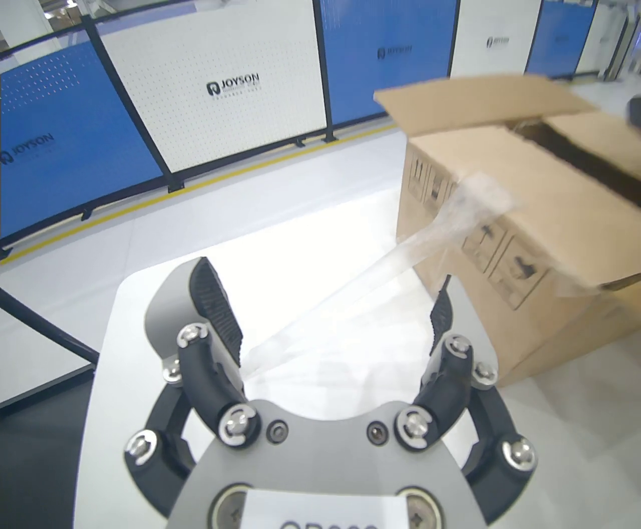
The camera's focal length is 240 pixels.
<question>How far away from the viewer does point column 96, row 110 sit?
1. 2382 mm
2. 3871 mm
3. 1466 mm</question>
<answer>3. 1466 mm</answer>
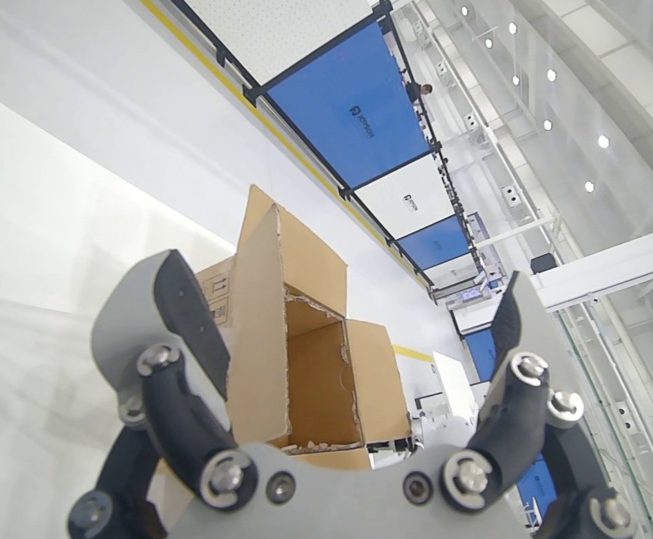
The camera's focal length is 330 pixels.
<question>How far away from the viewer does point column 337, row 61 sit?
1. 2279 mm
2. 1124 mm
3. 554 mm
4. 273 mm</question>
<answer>1. 2279 mm</answer>
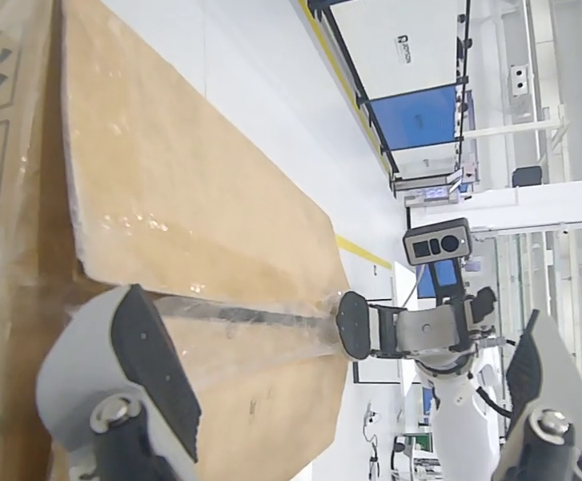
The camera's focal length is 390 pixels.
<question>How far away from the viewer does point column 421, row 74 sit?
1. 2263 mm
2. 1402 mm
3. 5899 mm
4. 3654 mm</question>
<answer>4. 3654 mm</answer>
